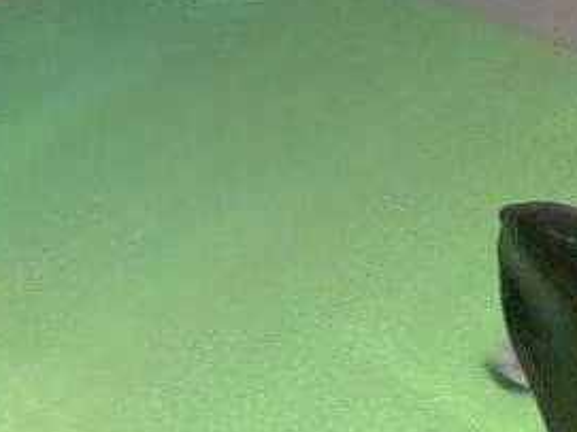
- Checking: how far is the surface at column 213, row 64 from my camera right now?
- 51.5 cm.
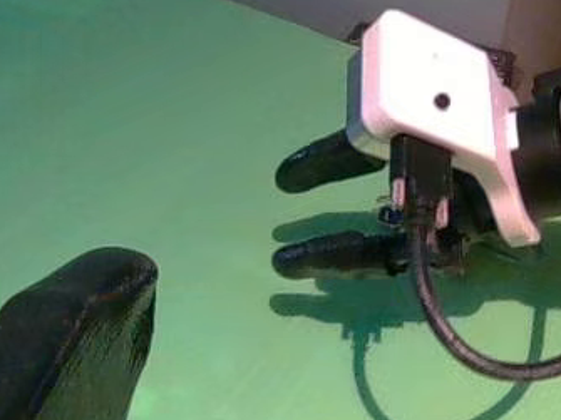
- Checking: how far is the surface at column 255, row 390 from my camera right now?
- 33.5 cm.
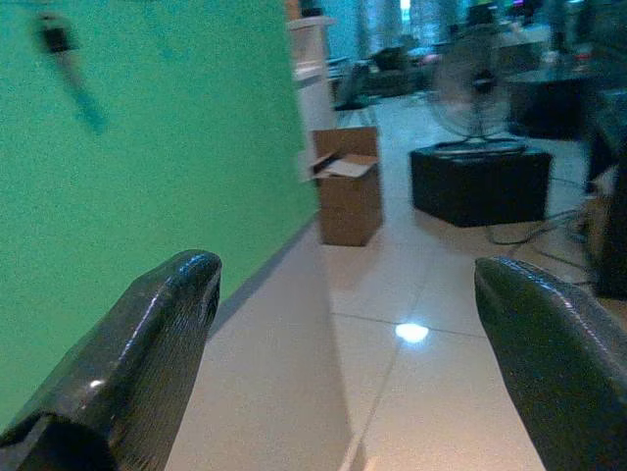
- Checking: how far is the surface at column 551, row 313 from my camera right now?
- 7.2 cm.
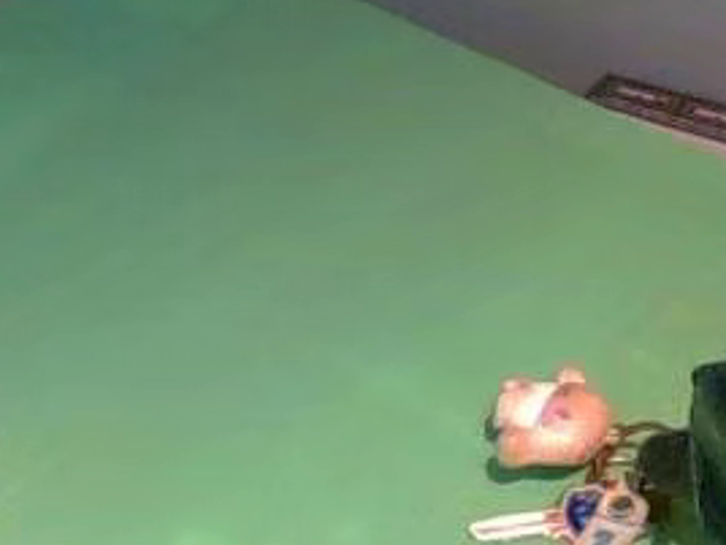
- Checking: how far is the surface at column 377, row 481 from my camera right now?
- 37.3 cm.
